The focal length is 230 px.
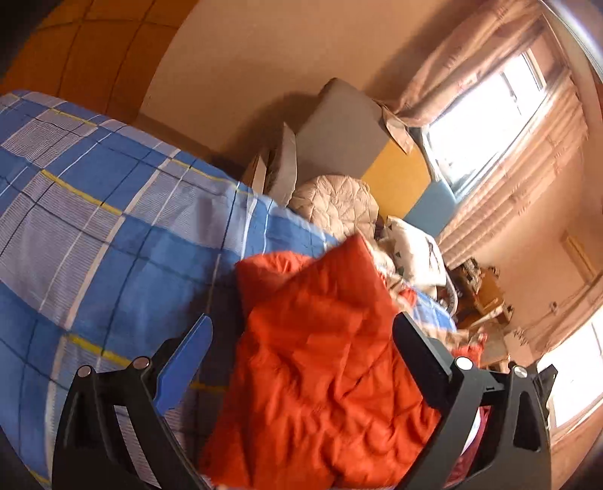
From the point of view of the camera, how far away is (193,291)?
21.3 cm

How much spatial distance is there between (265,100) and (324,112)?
1.355 feet

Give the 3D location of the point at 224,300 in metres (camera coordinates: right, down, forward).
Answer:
(-0.081, 0.049, 0.230)

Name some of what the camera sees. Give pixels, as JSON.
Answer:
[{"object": "orange puffer jacket", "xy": [320, 358]}]

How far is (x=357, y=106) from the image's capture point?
0.854m

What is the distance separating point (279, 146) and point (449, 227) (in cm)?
127.9

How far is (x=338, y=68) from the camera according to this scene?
0.918 meters

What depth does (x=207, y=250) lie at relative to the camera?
25.4 centimetres

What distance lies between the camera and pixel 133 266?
0.183 metres

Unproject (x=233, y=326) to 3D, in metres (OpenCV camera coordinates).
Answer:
(-0.069, 0.073, 0.219)

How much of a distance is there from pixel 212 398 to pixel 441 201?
4.831ft

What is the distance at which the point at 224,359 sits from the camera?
0.191 metres

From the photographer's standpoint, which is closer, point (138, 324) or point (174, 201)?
point (138, 324)

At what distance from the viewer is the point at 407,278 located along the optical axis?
883 millimetres

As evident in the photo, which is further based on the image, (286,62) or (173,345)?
(286,62)

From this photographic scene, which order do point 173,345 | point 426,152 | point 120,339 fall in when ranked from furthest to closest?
1. point 426,152
2. point 120,339
3. point 173,345

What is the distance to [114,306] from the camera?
0.494ft

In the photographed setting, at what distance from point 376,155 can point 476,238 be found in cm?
116.2
